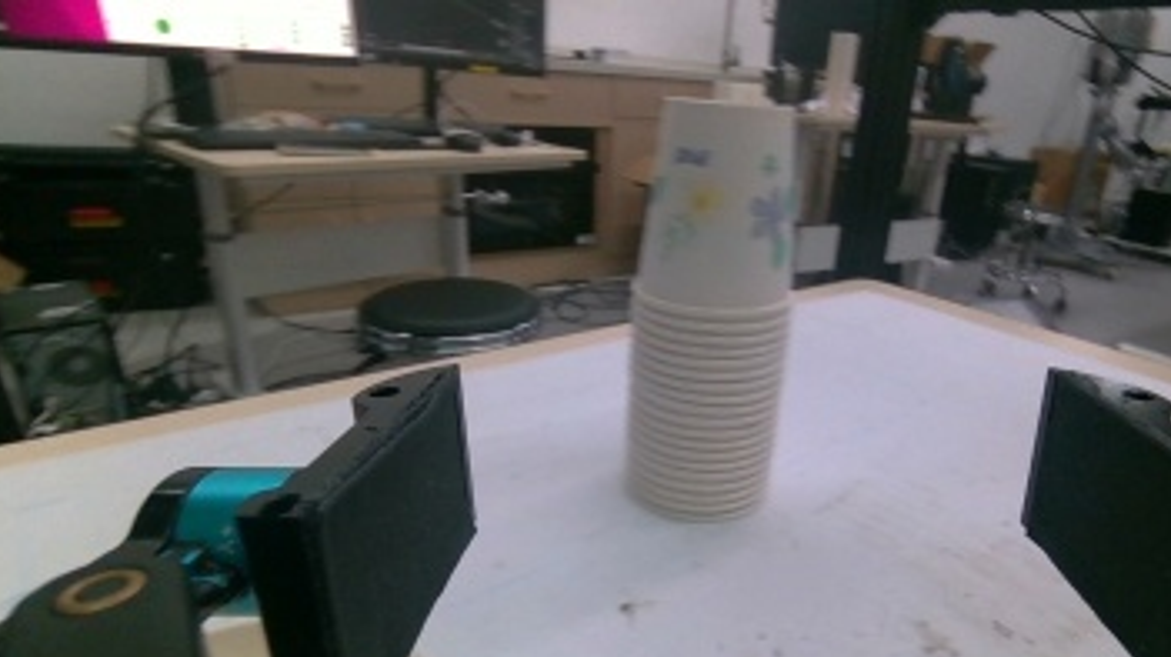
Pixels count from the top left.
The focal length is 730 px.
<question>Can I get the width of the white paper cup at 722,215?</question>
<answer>Looks like 5.7cm.</answer>
